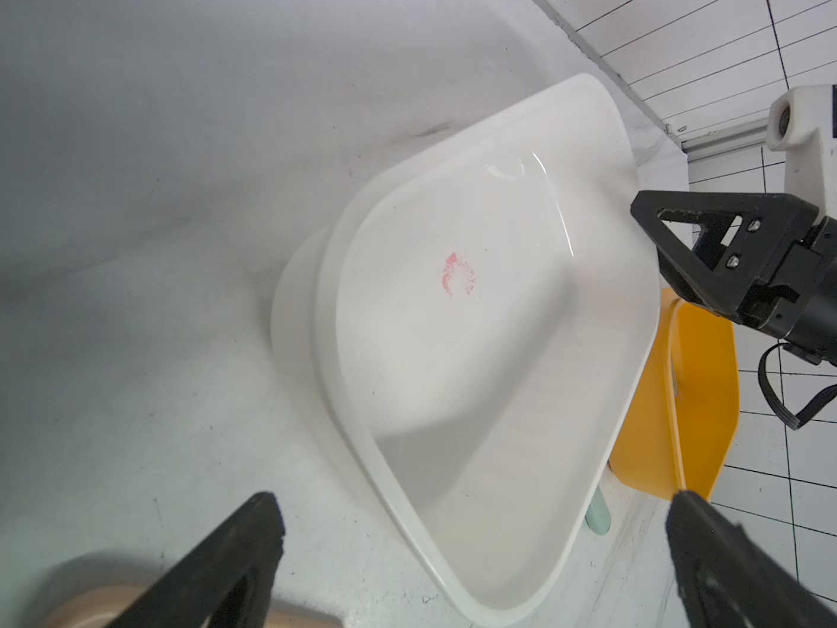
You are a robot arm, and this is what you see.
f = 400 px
Does the peach knife near x=80, y=609 lie left or right of the jaws?
(A) left
(B) right
(A) left

How far do you have to raise or lower the gripper, in its own frame, to point straight at the peach knife near x=80, y=609?
(A) 3.0 cm up
(B) 3.0 cm down
(B) 3.0 cm down

